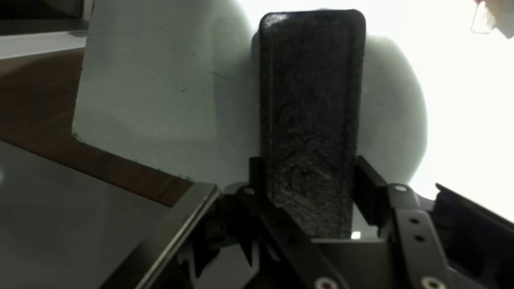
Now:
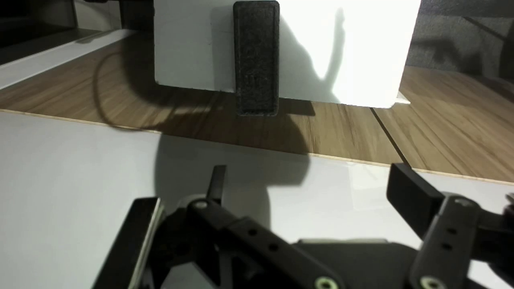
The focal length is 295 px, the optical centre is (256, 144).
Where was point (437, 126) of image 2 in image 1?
hidden
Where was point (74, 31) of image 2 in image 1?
[77, 21]
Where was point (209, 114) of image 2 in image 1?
hidden
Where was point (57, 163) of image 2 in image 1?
out of view
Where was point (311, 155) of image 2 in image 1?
hidden
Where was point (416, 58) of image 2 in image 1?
hidden
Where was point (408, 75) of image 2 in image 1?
hidden
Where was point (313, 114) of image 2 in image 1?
hidden
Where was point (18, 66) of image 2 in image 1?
out of view
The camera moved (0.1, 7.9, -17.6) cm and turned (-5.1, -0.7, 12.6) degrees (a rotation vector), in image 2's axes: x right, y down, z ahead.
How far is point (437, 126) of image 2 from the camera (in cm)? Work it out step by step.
In image 1: hidden, so can't triangulate
Depth by eye ≈ 76.7 cm
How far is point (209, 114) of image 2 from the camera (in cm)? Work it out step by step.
In image 1: hidden, so can't triangulate
Depth by eye ≈ 68.6 cm
